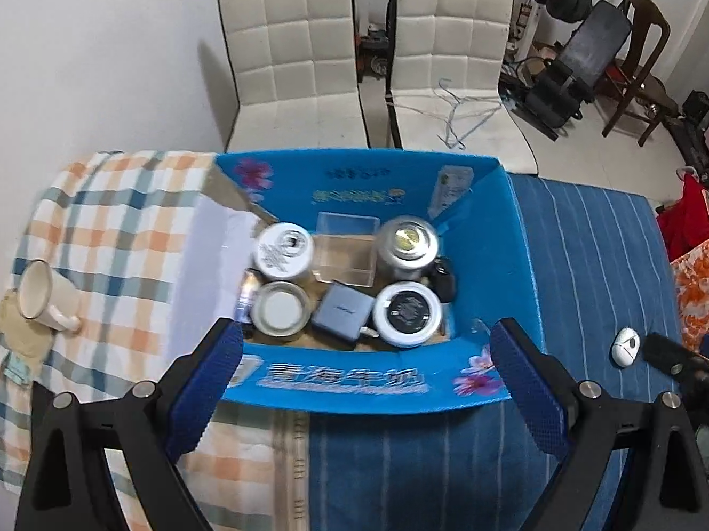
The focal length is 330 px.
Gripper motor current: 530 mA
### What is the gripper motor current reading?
The gripper motor current is 530 mA.

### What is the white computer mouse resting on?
The white mouse is resting on the blue striped cloth.

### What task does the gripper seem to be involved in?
It seems to be picking up or placing small items in an open box on the table.

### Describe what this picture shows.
A two-fingered gripper is above a table covered with striped and checked cloths, where an open blue box holds round tins, jars and other small items, with white padded chairs behind it.

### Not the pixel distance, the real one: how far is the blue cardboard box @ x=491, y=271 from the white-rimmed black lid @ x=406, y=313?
~0.100 m

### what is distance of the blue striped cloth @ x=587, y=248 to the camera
Close to 0.414 m.

